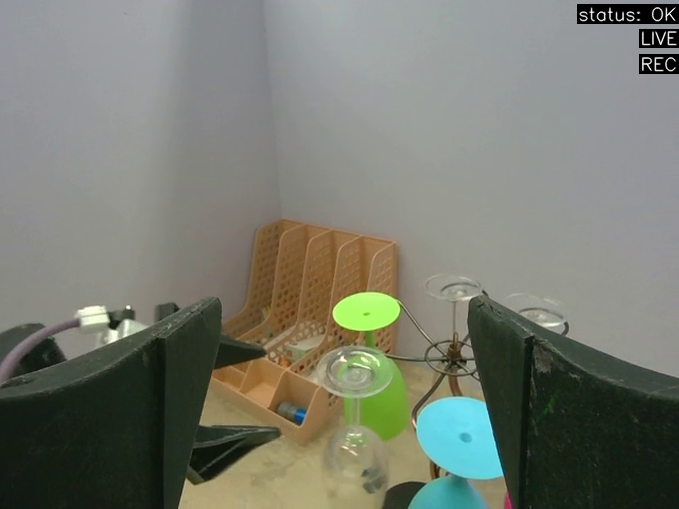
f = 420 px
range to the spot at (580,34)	569 mm.
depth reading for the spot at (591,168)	611 mm.
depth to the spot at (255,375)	823 mm.
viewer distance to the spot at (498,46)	631 mm.
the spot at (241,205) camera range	930 mm.
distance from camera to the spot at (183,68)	753 mm.
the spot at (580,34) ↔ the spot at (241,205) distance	692 mm.
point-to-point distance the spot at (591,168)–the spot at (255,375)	688 mm.
